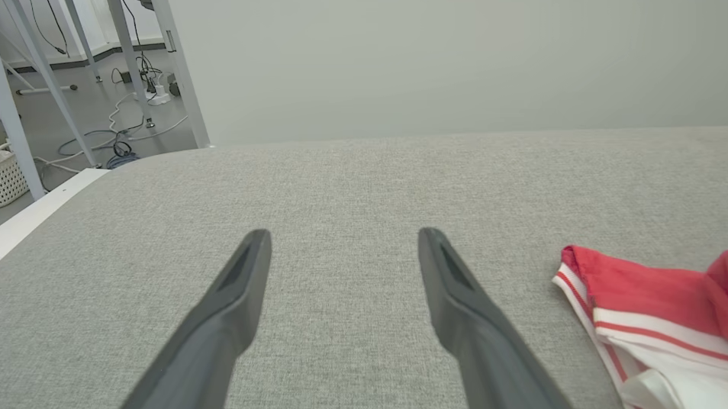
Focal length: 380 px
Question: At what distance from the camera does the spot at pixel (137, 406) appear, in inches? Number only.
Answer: 2.1

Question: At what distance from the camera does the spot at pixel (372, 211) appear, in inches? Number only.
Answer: 12.0

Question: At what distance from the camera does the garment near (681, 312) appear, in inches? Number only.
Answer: 8.0

